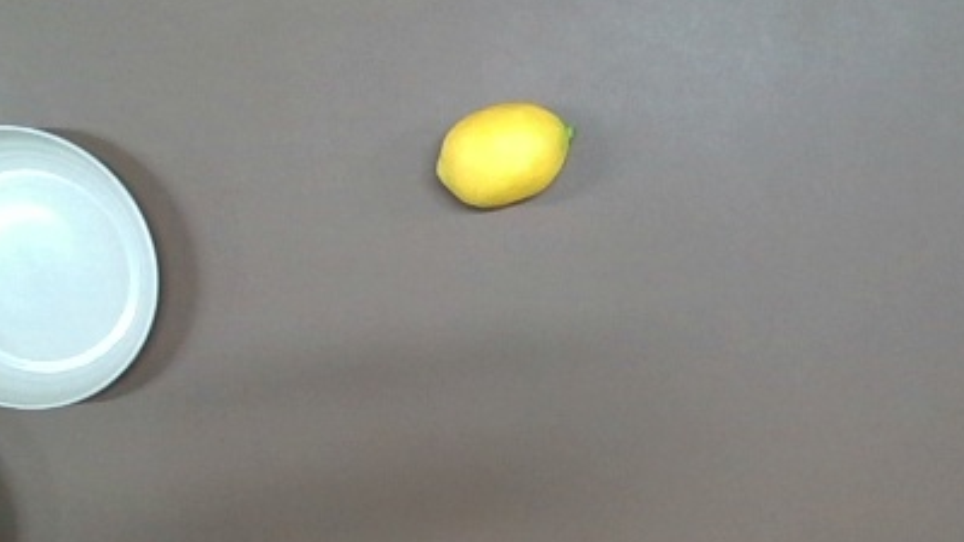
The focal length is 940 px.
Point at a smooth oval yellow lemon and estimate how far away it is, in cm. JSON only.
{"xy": [502, 152], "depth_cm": 59.2}
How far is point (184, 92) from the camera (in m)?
0.644
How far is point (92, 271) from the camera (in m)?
0.662
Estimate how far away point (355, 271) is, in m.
0.667
